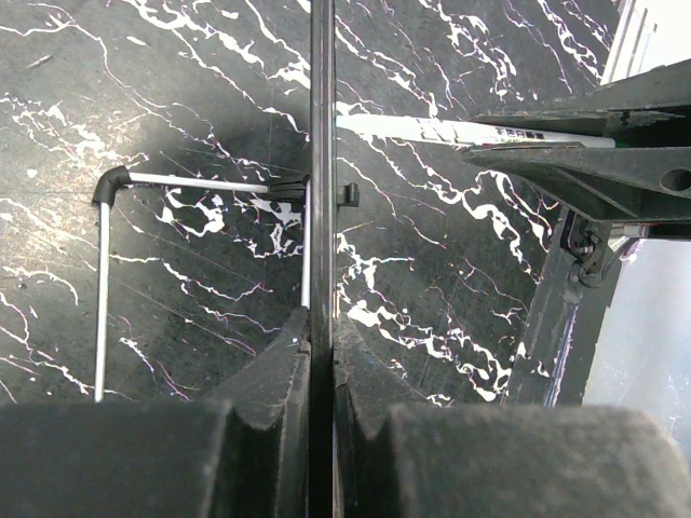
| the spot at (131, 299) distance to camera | 269 mm |
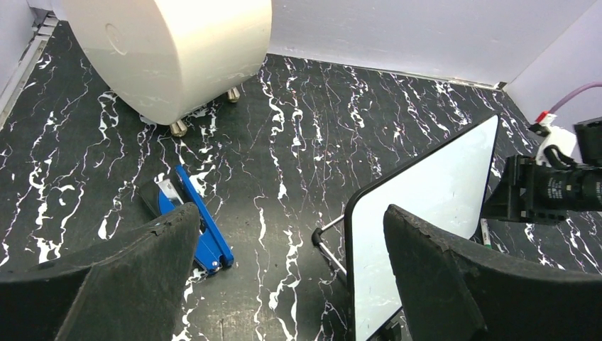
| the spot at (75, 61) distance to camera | 511 mm |
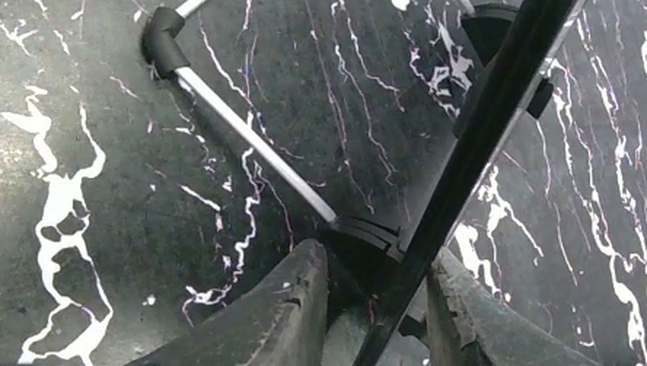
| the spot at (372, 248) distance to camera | 255 mm |
